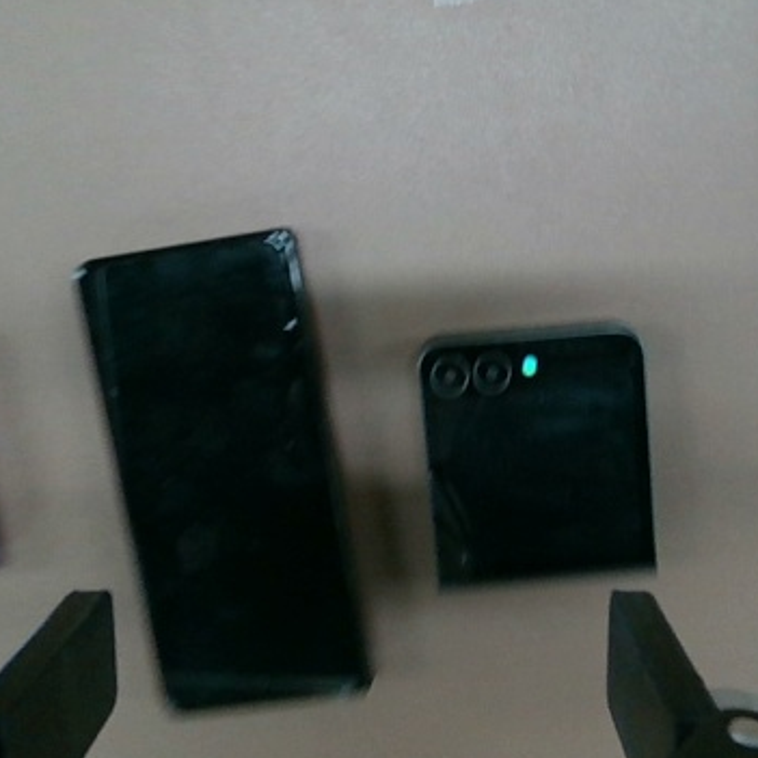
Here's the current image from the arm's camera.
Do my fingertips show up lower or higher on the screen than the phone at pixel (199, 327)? The fingertips are lower in the image.
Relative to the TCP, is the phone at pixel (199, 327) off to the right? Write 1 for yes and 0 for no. 0
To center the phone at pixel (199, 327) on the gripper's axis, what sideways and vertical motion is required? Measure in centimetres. The sideways and vertical offset from the gripper's axis to the phone at pixel (199, 327) is 5.8 centimetres to the left and 4.3 centimetres up.
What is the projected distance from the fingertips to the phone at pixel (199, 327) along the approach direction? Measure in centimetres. To be level with the phone at pixel (199, 327), the gripper must still advance 10.4 centimetres.
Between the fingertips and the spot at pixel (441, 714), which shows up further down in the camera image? In the camera image, the spot at pixel (441, 714) appears further down.
